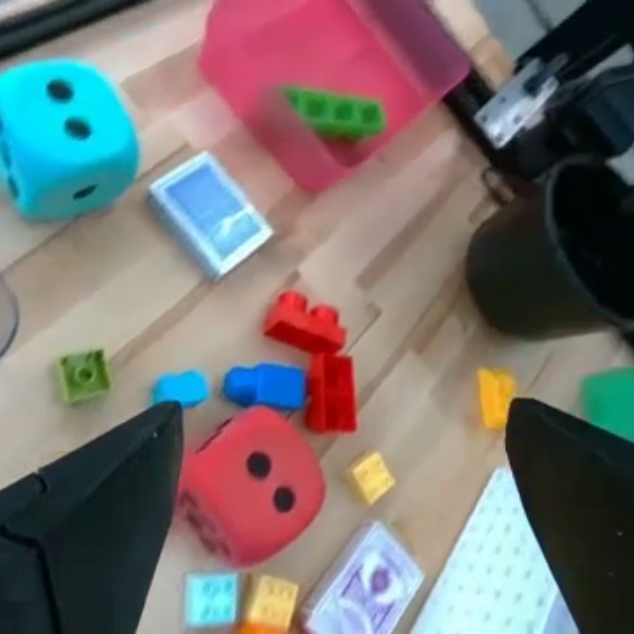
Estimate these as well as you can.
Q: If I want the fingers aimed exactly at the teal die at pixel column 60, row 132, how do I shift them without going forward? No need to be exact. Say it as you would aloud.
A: Left sixteen centimetres, up five centimetres.
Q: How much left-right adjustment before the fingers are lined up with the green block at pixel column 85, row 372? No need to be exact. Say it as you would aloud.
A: Left sixteen centimetres.
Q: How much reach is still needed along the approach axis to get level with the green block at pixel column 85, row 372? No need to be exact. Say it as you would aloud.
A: Twenty-six centimetres.
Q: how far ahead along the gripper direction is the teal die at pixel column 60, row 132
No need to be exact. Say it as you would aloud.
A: Twenty-eight centimetres.
